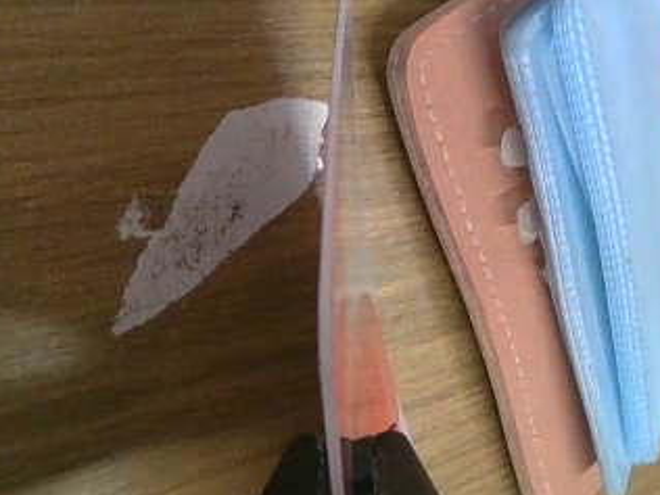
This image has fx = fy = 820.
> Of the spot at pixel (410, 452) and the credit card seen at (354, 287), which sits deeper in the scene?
credit card seen at (354, 287)
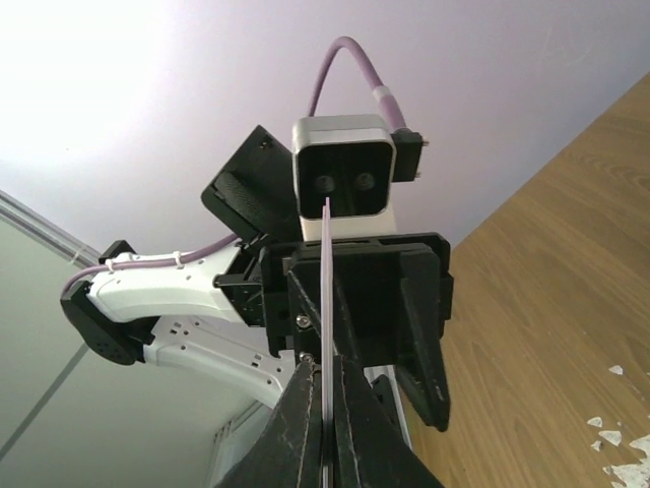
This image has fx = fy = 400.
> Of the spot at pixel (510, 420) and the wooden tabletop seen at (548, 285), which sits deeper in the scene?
wooden tabletop seen at (548, 285)
